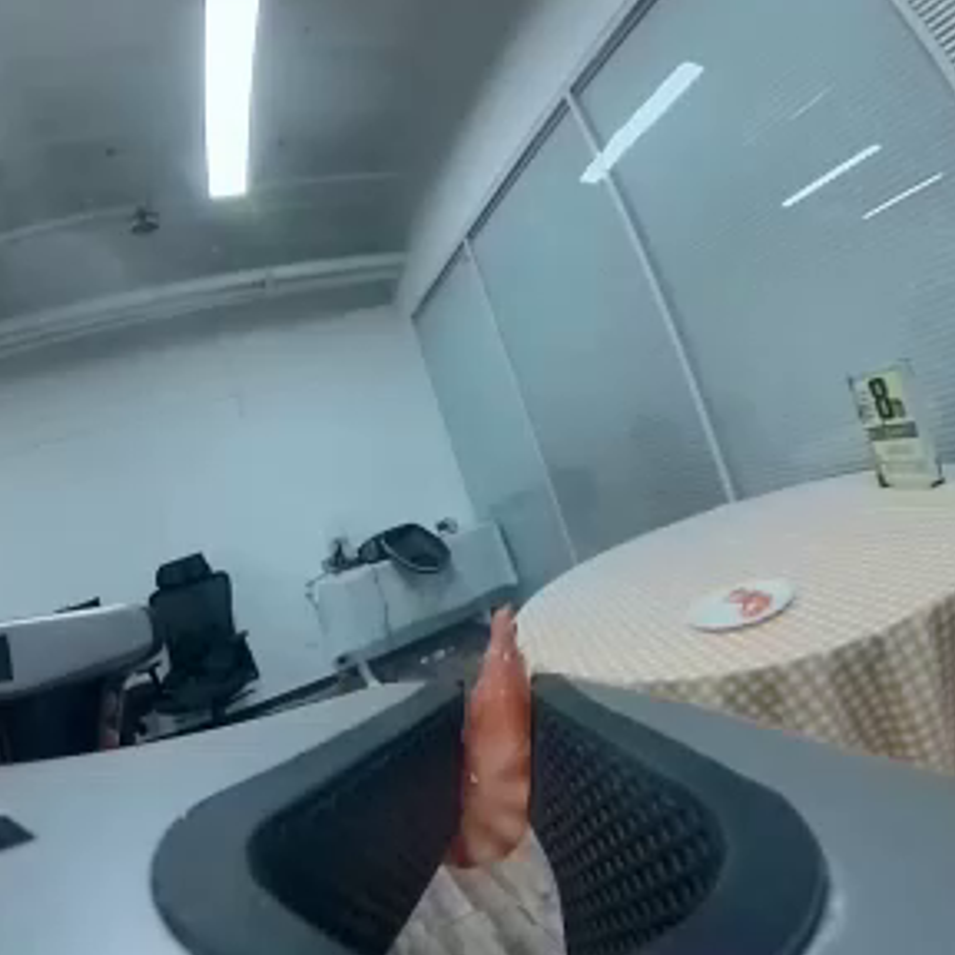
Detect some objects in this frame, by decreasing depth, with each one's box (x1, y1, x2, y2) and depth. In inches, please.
black office chair: [149, 554, 259, 720]; 93.6 in
table sign card: [849, 365, 945, 487]; 33.1 in
white plate: [686, 577, 796, 633]; 25.8 in

